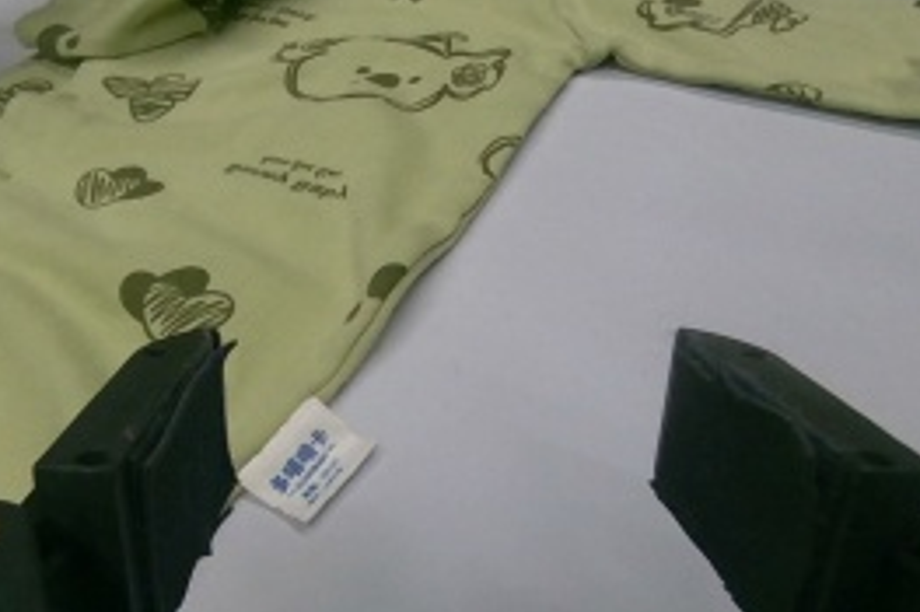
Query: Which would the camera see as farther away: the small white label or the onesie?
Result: onesie
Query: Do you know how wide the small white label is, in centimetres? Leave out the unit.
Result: 2.5
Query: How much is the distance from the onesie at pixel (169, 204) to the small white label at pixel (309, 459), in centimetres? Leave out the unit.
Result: 12.0
